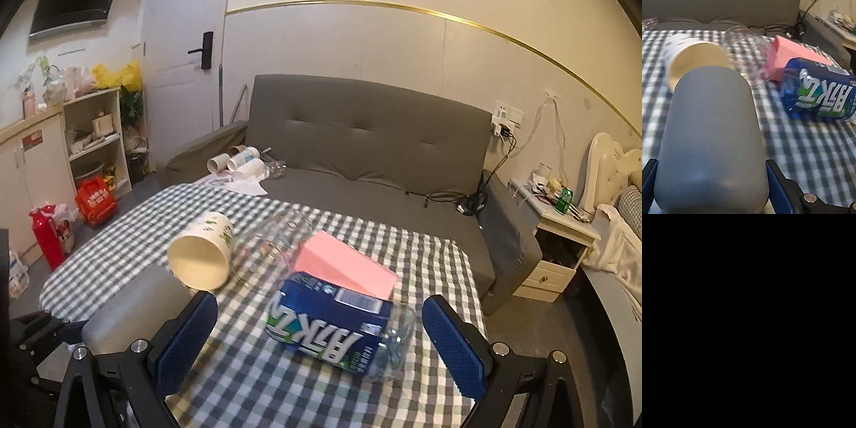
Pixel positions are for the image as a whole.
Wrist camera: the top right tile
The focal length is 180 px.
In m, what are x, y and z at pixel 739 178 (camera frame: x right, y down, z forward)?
(-0.004, 0.033, 0.080)

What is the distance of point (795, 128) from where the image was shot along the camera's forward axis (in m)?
0.212

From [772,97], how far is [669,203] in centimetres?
19.6

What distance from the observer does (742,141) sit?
0.317 ft

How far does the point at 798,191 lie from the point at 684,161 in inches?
2.26

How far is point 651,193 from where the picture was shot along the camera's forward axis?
7.8 cm

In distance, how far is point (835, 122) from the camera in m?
0.241

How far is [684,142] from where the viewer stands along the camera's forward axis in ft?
0.283

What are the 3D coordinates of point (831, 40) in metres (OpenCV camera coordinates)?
(0.441, -0.339, 0.824)

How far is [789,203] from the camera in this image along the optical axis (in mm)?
72

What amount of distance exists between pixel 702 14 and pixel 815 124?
3.225 feet

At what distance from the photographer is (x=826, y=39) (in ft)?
2.765

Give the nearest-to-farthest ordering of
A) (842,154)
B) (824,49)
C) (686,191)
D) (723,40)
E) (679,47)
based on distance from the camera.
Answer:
(686,191), (679,47), (842,154), (723,40), (824,49)

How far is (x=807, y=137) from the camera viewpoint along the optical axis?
0.678 ft

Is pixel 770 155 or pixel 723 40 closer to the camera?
pixel 770 155

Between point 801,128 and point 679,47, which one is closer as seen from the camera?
point 679,47

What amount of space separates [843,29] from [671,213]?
1.352 m
